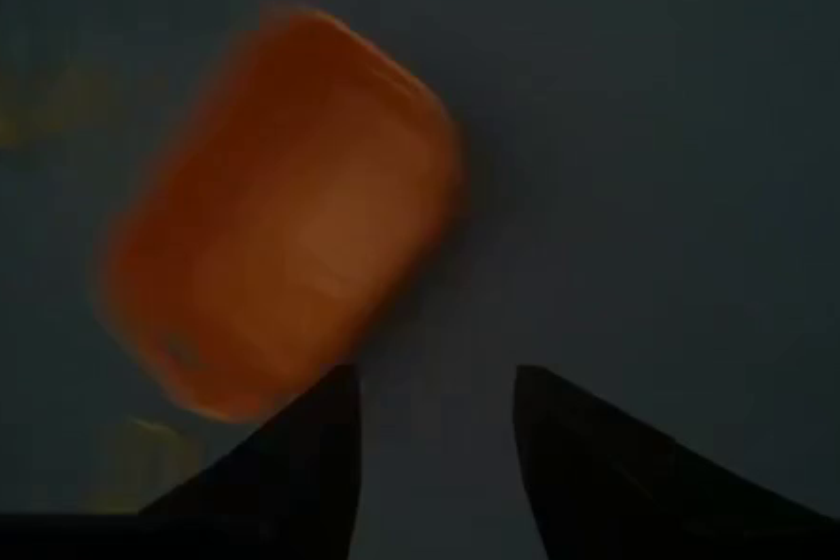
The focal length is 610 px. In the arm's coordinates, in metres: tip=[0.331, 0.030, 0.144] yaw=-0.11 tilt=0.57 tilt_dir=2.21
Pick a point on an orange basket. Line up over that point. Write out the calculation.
Orange basket: pixel (277, 233)
Going straight down, the gripper lands at: (565, 346)
Error right in the image ~ -0.139 m
Error up in the image ~ 0.053 m
Image right, in the arm's axes = (cos(yaw), sin(yaw)) = (cos(-0.11), sin(-0.11)) = (0.994, -0.110)
Image up, in the arm's axes = (-sin(yaw), cos(yaw)) = (0.110, 0.994)
Move = error right * image right + error up * image up = -0.139 * (0.994, -0.110) + 0.053 * (0.110, 0.994) = (-0.132, 0.068) m
Goal = tip + move = (0.331, 0.030) + (-0.132, 0.068) = (0.199, 0.098) m
Length of the move = sqrt((-0.132)**2 + 0.068**2) = 0.148 m
Lined up before the move (within 0.02 m)? 0.148 >= 0.02, so no
